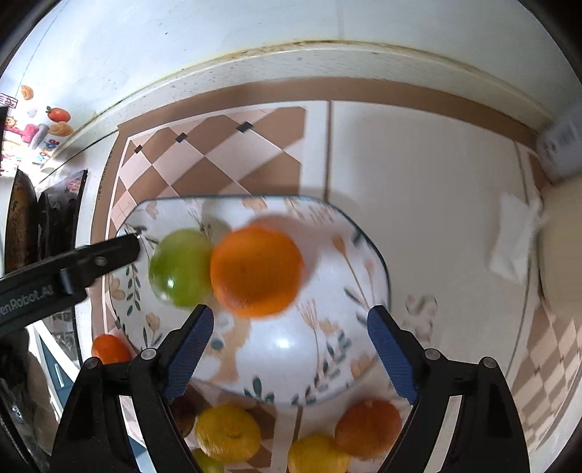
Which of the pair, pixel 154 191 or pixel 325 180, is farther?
pixel 154 191

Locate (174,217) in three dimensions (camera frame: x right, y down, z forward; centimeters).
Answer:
(-10.7, -2.8, 18.7)

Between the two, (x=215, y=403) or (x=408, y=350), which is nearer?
(x=408, y=350)

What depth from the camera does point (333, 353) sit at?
6.11 inches

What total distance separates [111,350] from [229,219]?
22.4 centimetres

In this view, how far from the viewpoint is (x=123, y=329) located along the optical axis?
0.183m

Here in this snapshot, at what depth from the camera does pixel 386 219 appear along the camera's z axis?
0.165 metres

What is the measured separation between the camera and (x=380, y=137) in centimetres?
16.9

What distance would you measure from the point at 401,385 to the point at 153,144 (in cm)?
32.6

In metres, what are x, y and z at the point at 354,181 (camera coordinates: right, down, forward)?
(0.053, -0.053, 0.173)

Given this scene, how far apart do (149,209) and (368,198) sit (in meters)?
0.204

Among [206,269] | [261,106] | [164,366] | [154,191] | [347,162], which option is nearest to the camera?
[164,366]

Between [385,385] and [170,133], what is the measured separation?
352mm

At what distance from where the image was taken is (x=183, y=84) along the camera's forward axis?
0.619 feet

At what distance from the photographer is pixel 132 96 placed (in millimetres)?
197

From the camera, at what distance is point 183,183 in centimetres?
20.9

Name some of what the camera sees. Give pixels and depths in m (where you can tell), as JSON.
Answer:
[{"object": "green apple", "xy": [182, 267], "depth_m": 0.143}, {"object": "orange", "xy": [256, 270], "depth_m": 0.126}, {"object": "white tissue", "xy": [513, 240]}, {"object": "floral plate", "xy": [327, 233], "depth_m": 0.157}, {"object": "pale container", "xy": [560, 254]}, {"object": "brown fruit", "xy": [182, 414]}]

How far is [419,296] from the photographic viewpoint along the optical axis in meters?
0.155
